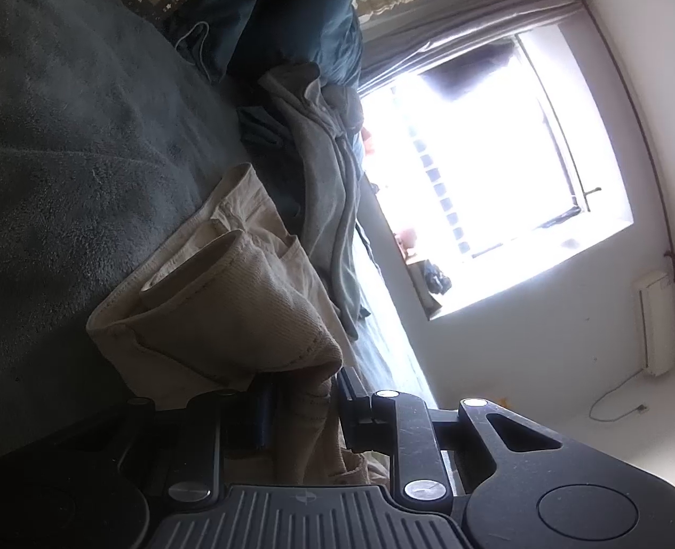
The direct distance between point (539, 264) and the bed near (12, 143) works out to 2665 mm.
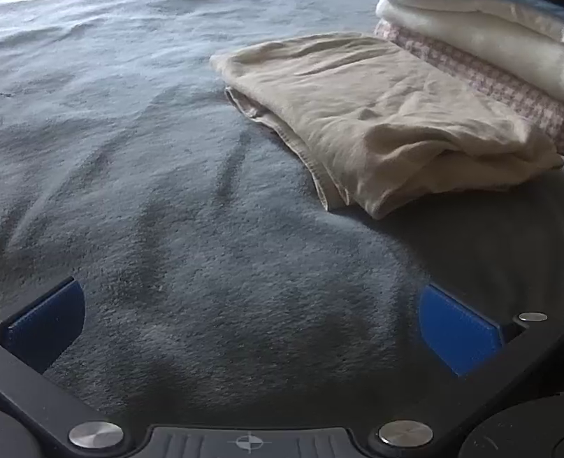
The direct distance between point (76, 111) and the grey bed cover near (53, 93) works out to 50 mm.
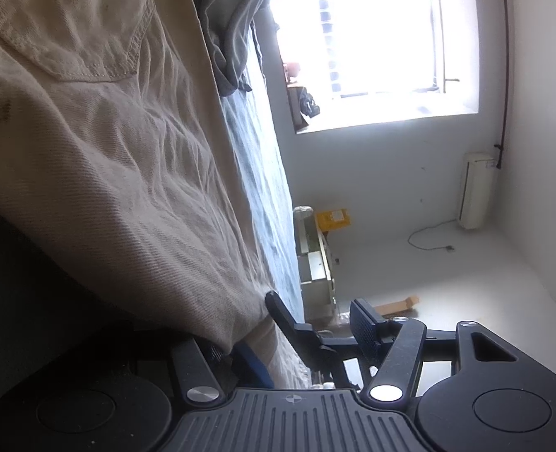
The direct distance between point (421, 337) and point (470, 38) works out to 2808 mm.
